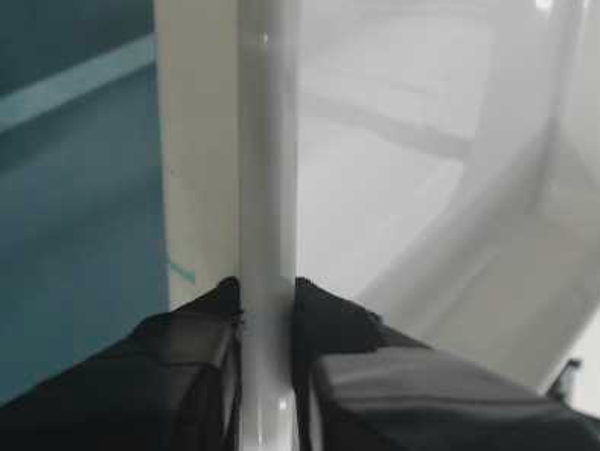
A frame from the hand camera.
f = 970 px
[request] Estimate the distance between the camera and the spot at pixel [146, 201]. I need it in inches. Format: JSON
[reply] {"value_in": 17.9}
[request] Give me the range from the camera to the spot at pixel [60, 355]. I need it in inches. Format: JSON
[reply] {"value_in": 16.7}
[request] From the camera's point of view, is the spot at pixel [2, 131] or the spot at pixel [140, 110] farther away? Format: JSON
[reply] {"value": "spot at pixel [140, 110]"}
